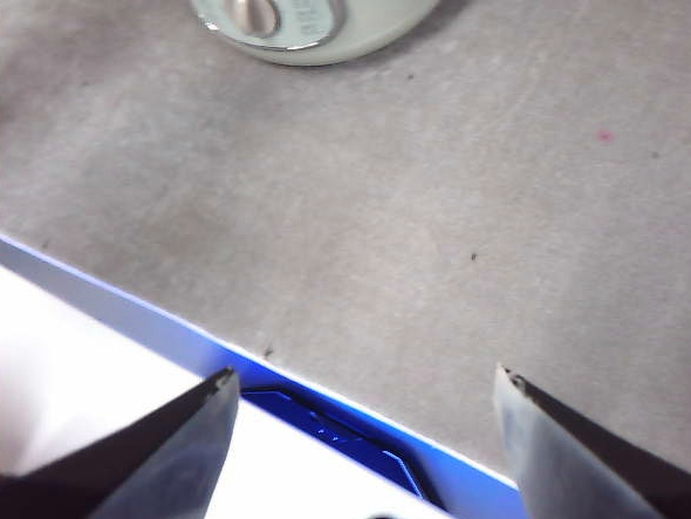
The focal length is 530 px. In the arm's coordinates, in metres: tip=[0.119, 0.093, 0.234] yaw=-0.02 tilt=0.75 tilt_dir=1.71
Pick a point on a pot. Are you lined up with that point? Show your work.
Pot: at (309, 28)
Where the gripper would land, going straight down: (423, 441)
Offset right in the picture: about -0.070 m
Offset up in the picture: about 0.276 m
Picture right, in the arm's axes = (cos(yaw), sin(yaw)) = (cos(-0.02), sin(-0.02)) = (1.000, -0.020)
Picture up, in the arm's axes = (-sin(yaw), cos(yaw)) = (0.020, 1.000)
Move = offset right * picture right + offset up * picture up = -0.070 * (1.000, -0.020) + 0.276 * (0.020, 1.000) = (-0.064, 0.277) m
Target = tip + move = (0.119, 0.093) + (-0.064, 0.277) = (0.055, 0.370) m
Distance to move = sqrt((-0.064)^2 + 0.277^2) = 0.284 m
Lined up (within 0.02 m)? 0.284 >= 0.02, so no
